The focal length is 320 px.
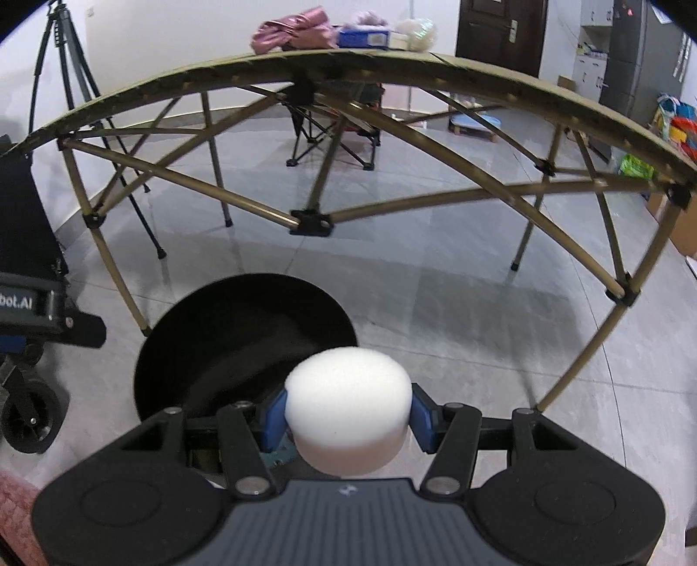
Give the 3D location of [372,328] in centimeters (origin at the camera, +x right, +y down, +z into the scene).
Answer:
(4.6, 2.6, 65.4)

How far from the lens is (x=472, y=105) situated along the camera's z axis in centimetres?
151.7

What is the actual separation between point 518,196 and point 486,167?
1263mm

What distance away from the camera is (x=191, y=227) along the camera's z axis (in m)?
0.905

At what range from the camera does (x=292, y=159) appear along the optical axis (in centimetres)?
119.1

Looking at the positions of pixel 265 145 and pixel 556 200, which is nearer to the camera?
pixel 556 200

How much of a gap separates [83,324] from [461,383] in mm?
577

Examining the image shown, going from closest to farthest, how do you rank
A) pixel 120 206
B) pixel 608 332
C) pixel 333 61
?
pixel 333 61 → pixel 608 332 → pixel 120 206

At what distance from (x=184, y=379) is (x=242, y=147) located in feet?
4.646

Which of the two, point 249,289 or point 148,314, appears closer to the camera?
point 249,289

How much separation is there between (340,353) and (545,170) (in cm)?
68.2

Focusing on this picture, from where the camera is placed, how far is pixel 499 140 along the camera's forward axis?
162.6 cm

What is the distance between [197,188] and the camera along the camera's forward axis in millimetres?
323

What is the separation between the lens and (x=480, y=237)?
883 mm

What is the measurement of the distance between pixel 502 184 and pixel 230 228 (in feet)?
2.676

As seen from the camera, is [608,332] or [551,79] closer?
[608,332]

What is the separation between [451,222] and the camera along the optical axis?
930mm

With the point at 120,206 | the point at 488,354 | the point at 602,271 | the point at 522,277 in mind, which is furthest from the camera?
the point at 120,206

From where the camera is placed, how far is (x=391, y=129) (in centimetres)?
24.1

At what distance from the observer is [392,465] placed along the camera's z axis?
471 mm

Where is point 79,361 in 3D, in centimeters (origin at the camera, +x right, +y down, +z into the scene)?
(-64.4, 11.0, 56.5)

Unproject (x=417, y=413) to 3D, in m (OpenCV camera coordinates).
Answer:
(0.025, 0.036, 0.113)

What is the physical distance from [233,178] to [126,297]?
2.529 feet
